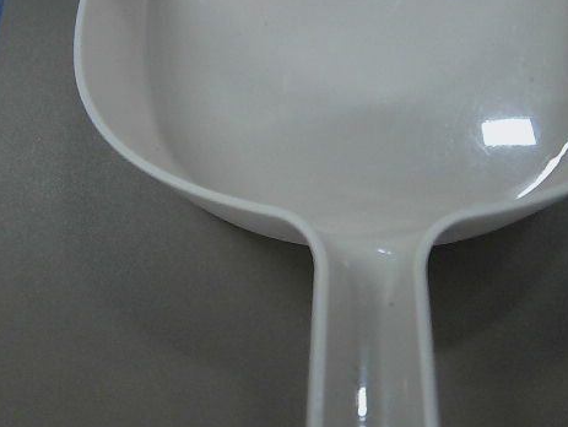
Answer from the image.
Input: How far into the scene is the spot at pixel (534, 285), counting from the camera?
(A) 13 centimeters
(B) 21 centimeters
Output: (B) 21 centimeters
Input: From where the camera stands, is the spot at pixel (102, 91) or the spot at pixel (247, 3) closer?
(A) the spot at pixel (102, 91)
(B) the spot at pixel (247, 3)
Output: (A) the spot at pixel (102, 91)
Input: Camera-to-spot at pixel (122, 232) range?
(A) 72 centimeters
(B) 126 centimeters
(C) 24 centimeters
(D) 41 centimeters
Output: (C) 24 centimeters
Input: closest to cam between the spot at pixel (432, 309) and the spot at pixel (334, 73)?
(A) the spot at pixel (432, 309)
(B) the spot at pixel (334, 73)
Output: (A) the spot at pixel (432, 309)
